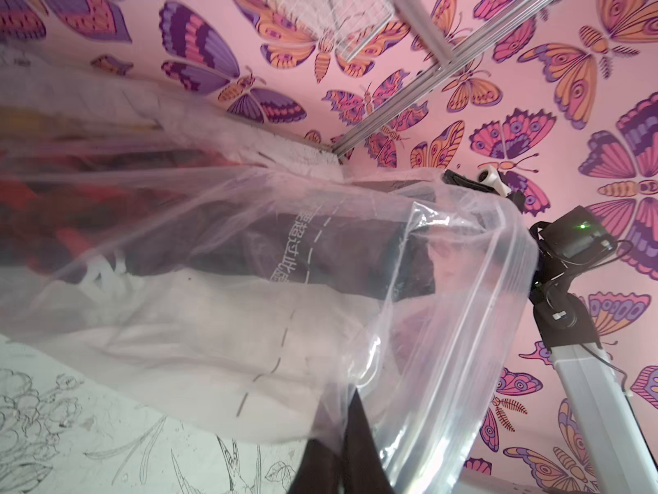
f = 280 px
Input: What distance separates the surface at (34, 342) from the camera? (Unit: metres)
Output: Maybe 0.328 metres.
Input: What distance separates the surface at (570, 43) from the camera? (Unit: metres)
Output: Maybe 0.567 metres.
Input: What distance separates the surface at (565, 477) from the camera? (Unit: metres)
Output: Maybe 0.583 metres.
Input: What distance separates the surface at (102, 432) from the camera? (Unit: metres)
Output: Maybe 0.346 metres.
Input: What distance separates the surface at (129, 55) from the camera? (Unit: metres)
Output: Maybe 0.476 metres.
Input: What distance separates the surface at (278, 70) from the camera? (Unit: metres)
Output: Maybe 0.581 metres.
